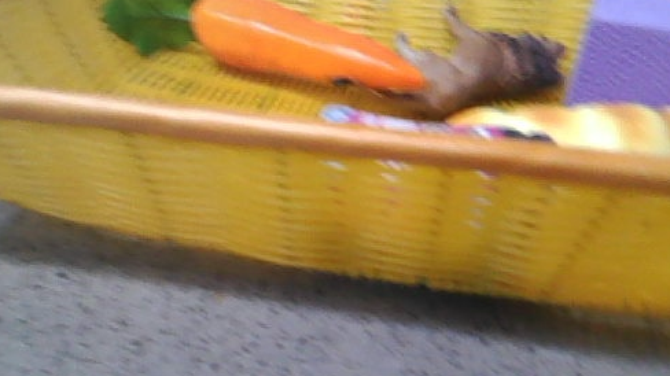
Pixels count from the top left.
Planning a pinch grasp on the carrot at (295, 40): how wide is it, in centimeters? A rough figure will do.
3cm wide.
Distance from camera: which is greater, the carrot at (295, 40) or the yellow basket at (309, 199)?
It's the carrot.
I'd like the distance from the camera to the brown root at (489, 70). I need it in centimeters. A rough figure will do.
Roughly 37cm.
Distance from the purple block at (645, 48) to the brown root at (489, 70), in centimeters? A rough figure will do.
Around 8cm, point to point.
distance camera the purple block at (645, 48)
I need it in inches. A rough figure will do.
That's 13in.
